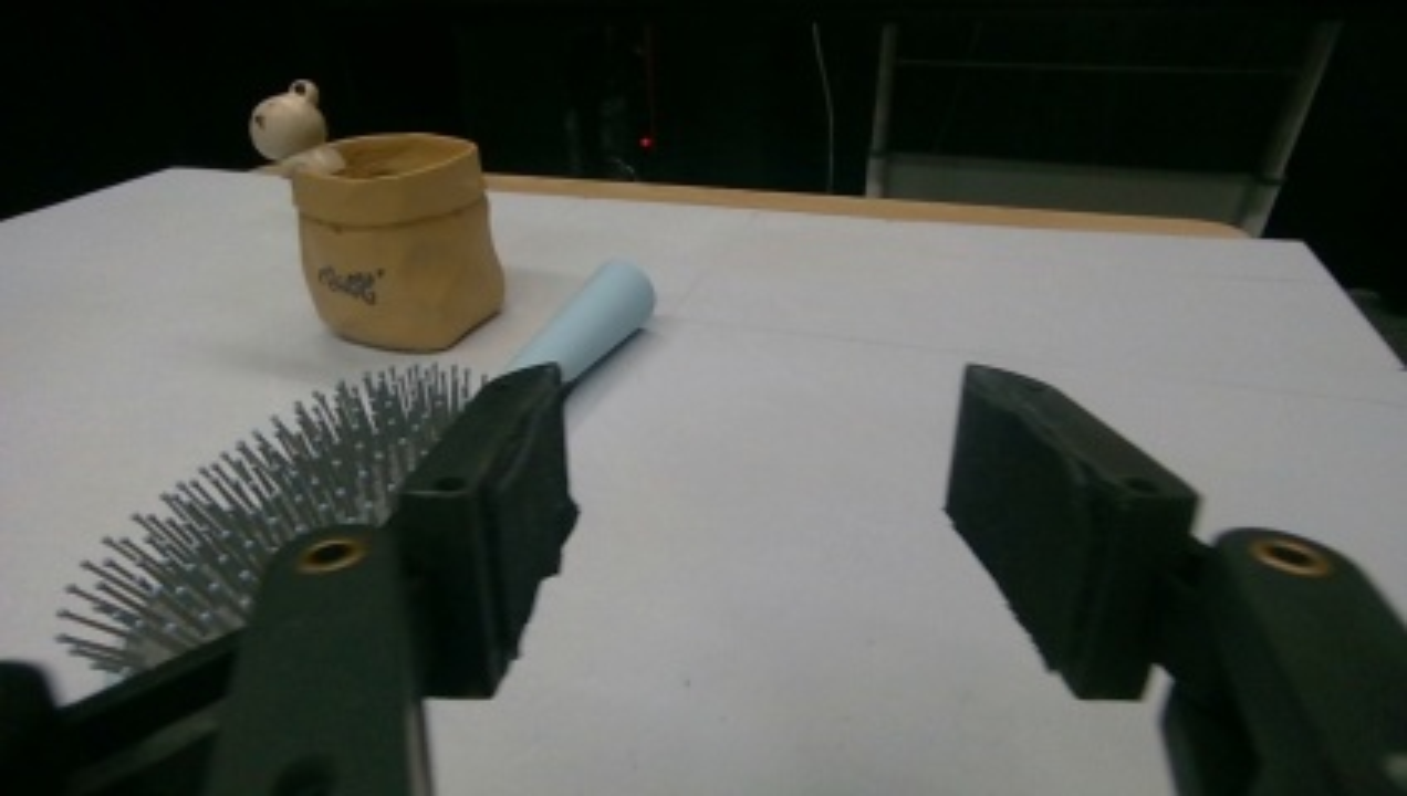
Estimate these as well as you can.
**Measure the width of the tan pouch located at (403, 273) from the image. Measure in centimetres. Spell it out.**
eight centimetres

